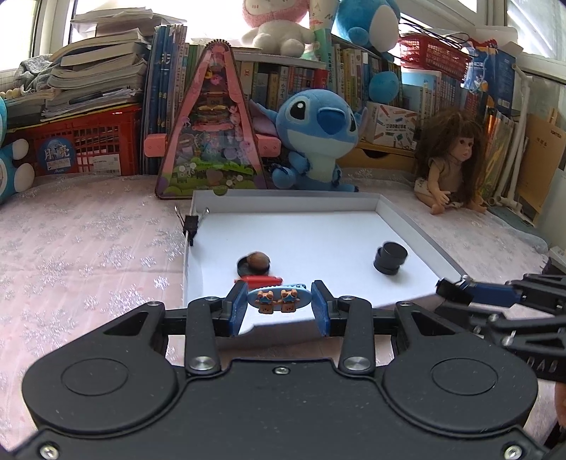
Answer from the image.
Question: Estimate depth: the white tray at column 417, row 230. In meters, please.
Answer: 0.343

Question: Is the Stitch plush at column 318, row 138 farther from the camera than the pink snowflake tablecloth at column 87, row 248? Reply YES or NO.
Answer: YES.

Question: Depth check: is the pink triangular toy house at column 213, row 133 in front of the doll at column 452, row 159 from the camera's point of view? Reply YES or NO.
Answer: YES.

Question: Tell me the distance between the Stitch plush at column 318, row 138 and the red crate at column 81, row 144. In meters, please.
Answer: 0.446

Question: Given the red crate at column 81, row 144 and point column 114, row 272, return the one closer to the camera.
Answer: point column 114, row 272

Question: Please report the distance between the lens and point column 319, row 275. In meters, please.
Answer: 0.280

Question: What's nearer the camera in this picture, point column 165, row 383 or point column 144, row 164?
Answer: point column 165, row 383

Question: How far is point column 144, row 136 to the doll at column 452, row 159? In meters, please.
Answer: 0.651

